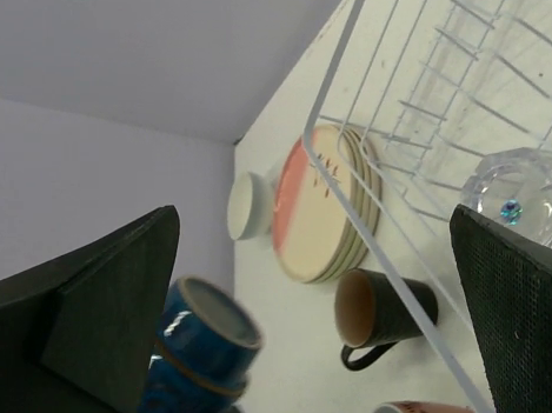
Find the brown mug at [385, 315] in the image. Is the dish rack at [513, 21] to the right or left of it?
right

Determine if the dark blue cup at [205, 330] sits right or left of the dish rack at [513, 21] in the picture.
left

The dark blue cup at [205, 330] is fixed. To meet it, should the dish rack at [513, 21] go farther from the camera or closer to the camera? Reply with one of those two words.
closer

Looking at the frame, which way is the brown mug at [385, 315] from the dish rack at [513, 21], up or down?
down

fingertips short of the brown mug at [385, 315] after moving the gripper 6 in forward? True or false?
false

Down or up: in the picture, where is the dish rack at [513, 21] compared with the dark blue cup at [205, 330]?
up

